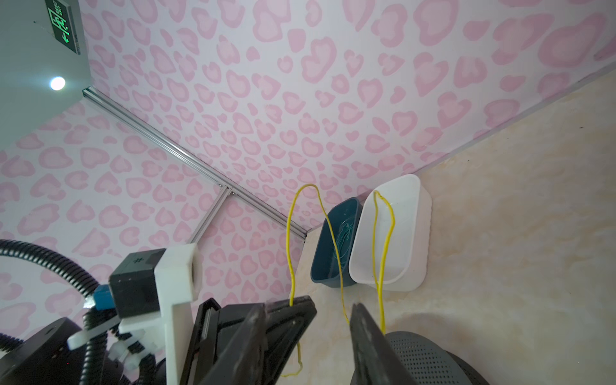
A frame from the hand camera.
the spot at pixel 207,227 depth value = 78.9 cm.
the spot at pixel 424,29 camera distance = 39.8 cm.
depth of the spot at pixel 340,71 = 49.4 cm.
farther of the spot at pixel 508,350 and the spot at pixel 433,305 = The spot at pixel 433,305.
